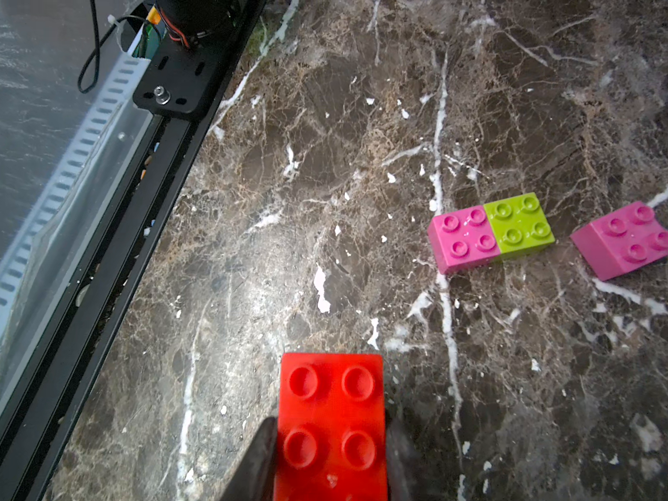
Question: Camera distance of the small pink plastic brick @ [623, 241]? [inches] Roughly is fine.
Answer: It's roughly 6 inches from the lens.

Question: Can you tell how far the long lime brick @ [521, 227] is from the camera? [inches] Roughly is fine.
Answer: 7 inches or so.

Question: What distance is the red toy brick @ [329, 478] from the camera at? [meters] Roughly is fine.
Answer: Around 0.08 meters.

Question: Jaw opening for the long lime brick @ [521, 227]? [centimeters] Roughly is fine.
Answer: I'd put it at 3 centimeters.

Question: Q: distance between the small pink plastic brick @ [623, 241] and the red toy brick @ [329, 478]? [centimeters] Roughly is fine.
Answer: approx 20 centimeters

